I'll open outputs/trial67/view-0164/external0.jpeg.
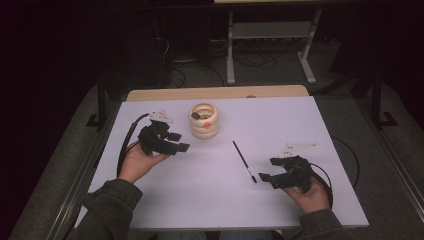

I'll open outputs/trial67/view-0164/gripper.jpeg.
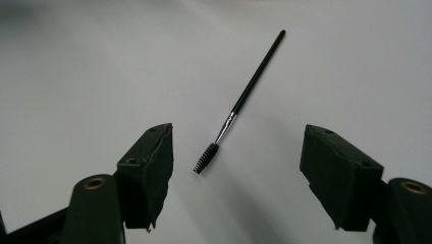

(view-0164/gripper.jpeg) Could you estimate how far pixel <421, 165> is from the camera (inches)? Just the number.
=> 5.8
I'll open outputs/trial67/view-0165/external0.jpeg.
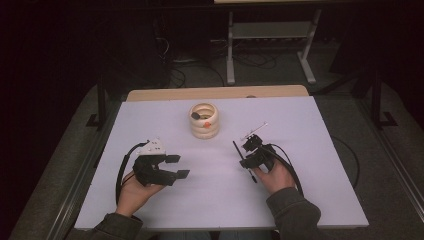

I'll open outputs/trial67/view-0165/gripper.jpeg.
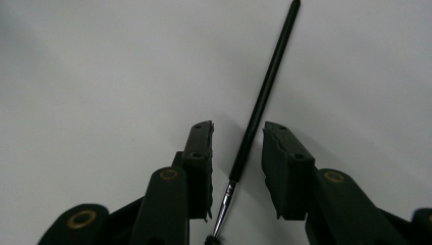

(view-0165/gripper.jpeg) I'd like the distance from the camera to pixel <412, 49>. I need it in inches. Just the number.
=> 4.9
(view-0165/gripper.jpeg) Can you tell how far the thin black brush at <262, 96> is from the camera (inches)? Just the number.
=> 5.0
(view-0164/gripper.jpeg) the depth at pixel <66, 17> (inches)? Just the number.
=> 11.1
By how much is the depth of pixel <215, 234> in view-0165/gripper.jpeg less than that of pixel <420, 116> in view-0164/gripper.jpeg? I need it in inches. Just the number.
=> 1.9
